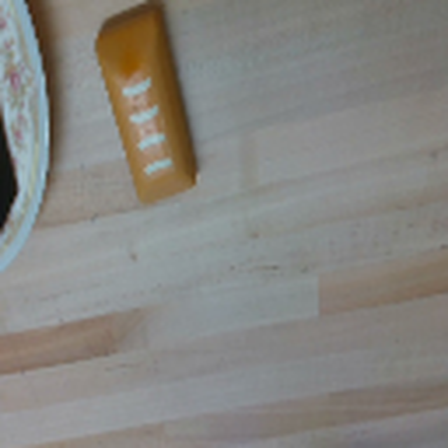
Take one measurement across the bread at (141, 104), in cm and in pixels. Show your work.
True span ≈ 5.0 cm
Edge pixels: (113, 111), (181, 95)
Span in the image = sqrt((181 - 113)^2 + (111 - 95)^2) = 70 px
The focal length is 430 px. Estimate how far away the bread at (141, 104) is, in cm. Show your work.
Depth = focal length * true span / span in the image = 430 * 5.0 / 70 = 30.7 cm
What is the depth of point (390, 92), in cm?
33.0
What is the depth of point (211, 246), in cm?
37.8
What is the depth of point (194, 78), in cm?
32.6
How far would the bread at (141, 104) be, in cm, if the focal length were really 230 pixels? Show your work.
Depth = focal length * true span / span in the image = 230 * 5.0 / 70 = 16.4 cm
